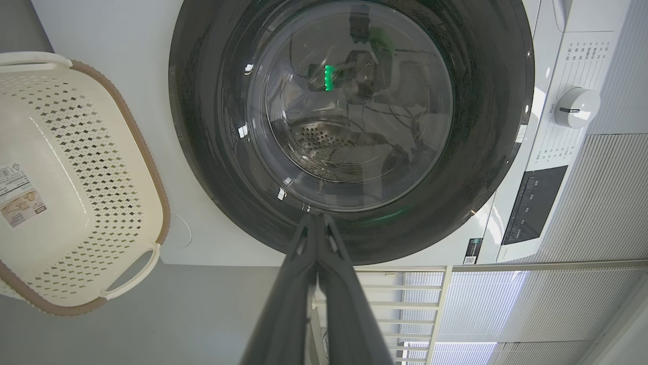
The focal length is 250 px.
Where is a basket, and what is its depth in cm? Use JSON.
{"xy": [84, 206], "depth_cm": 39.4}
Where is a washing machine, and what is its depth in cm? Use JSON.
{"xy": [392, 114], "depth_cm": 35.3}
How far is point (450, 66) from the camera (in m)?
0.29
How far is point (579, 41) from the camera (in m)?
0.26
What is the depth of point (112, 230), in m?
0.40
